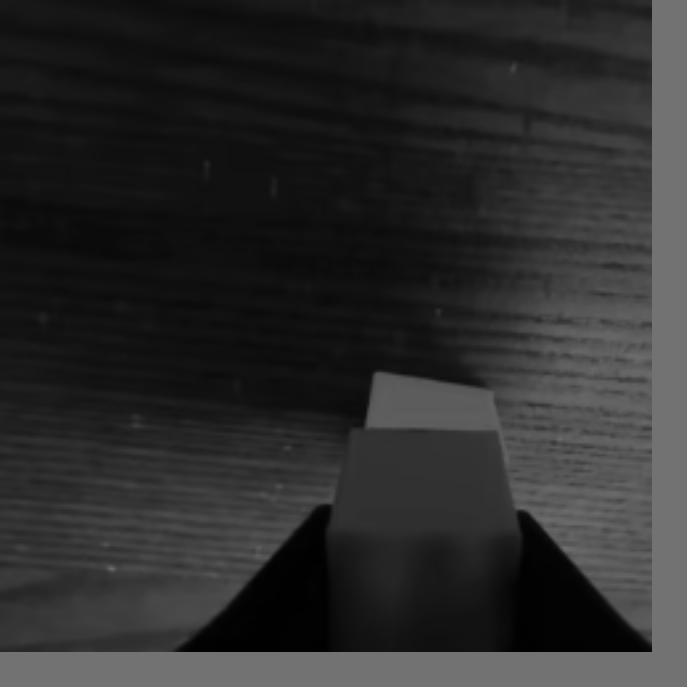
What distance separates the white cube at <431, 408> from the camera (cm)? 11.8 centimetres
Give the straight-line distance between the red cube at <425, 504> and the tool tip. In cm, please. 1.9 centimetres
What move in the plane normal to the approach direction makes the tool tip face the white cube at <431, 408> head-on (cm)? Right 0.1 centimetres, up 0.8 centimetres
